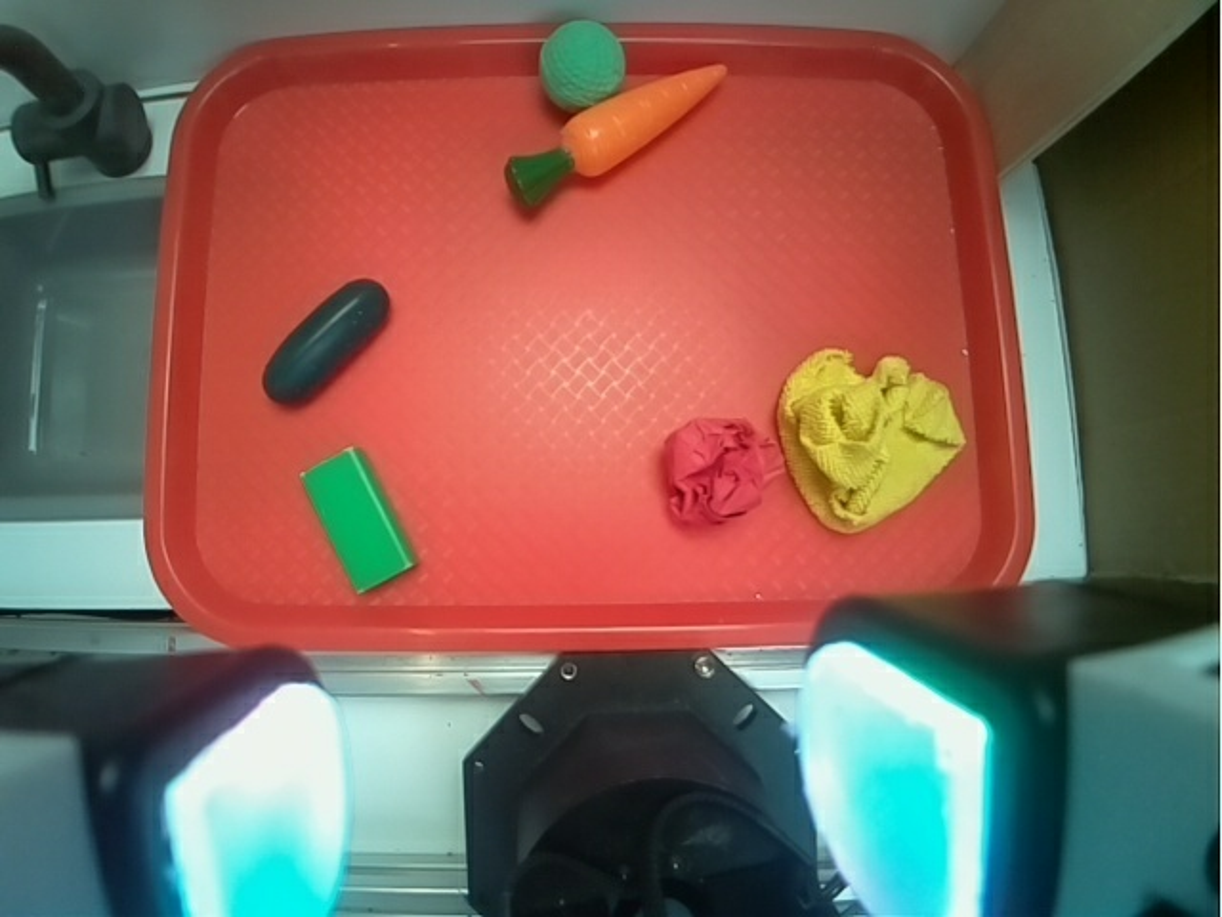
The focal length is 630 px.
Printing this photo line by line beginning at the top, would the light green block @ x=358, y=518 start printing later than the pickle?
=> Yes
If the image is covered over from the top downward, is the light green block @ x=358, y=518 hidden before the pickle?
=> No
If the pickle gets towed away from the middle of the image, which side goes first, right or left?
=> Left
